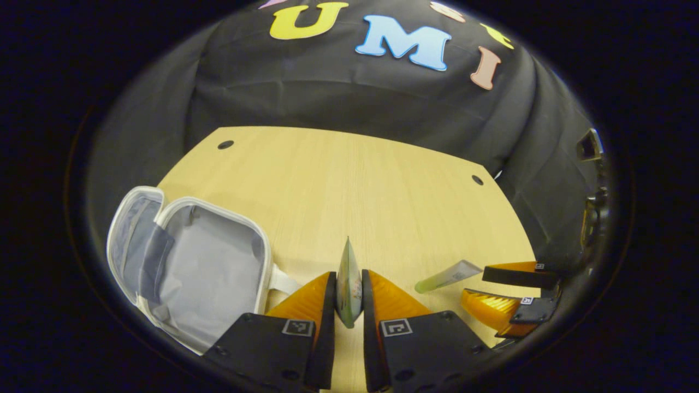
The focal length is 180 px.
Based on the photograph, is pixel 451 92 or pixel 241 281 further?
pixel 451 92

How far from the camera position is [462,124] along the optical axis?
2.238ft

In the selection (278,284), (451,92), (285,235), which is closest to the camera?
(278,284)

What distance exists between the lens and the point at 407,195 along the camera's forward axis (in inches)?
17.12

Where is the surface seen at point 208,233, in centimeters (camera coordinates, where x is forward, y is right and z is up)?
(24.8, -26.5, -7.1)

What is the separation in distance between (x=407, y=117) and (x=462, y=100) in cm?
34.0

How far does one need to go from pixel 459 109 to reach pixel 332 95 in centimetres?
62.6

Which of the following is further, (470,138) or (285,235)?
(470,138)

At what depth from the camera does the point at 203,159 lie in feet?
1.342

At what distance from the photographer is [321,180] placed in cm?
42.1

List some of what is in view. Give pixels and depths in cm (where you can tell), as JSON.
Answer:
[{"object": "flat skin care tube", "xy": [349, 289], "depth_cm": 10.0}, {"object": "small white pouch", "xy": [202, 267]}, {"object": "light wooden table", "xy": [382, 191], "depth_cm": 42.6}]

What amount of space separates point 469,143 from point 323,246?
0.948 meters

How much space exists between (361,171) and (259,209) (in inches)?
11.15

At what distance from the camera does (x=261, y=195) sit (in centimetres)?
35.7

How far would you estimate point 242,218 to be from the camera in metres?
0.230

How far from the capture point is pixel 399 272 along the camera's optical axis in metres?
0.282

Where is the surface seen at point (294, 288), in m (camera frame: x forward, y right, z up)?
(0.214, -0.079, -0.144)

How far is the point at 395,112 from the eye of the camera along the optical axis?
689 millimetres
